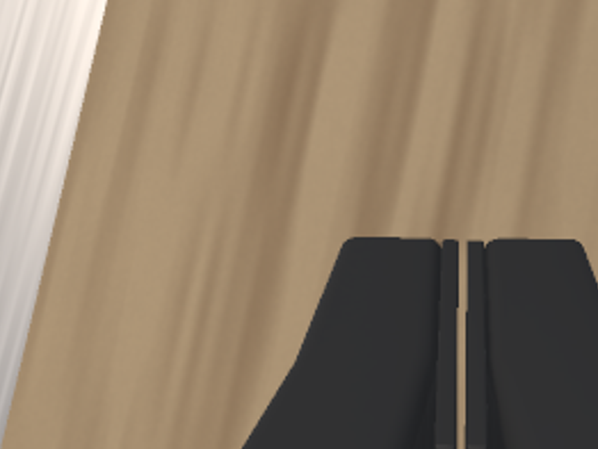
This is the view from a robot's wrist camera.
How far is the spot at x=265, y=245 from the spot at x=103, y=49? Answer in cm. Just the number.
3.3

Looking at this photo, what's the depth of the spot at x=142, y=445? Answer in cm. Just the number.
15.1

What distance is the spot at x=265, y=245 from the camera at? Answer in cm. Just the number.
14.7

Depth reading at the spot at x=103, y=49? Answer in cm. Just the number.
15.9

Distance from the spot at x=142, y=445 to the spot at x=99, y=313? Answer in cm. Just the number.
1.6

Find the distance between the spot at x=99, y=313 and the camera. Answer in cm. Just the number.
15.5

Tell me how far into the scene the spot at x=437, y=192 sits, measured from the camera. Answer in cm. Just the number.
14.0

